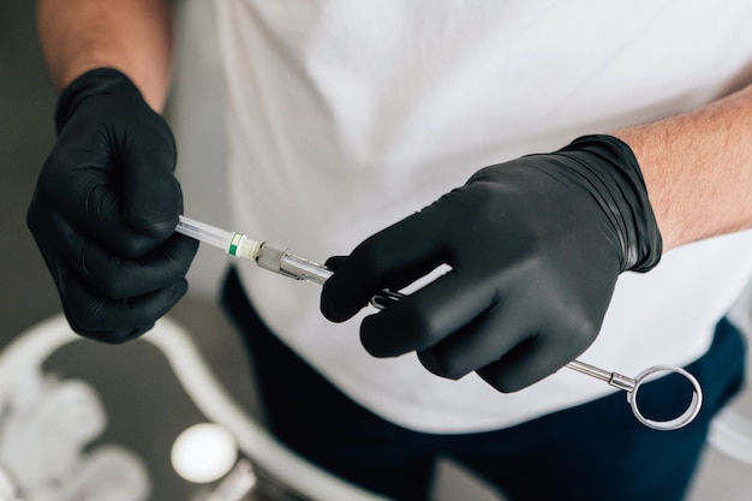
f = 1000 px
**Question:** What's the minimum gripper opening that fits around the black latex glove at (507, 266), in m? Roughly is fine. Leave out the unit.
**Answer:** 0.08

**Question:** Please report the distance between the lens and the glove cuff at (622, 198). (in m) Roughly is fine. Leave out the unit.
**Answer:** 0.44

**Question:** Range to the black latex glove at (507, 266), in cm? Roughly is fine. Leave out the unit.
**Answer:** 40

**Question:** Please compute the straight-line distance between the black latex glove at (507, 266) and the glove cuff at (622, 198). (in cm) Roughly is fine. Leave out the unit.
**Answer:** 7

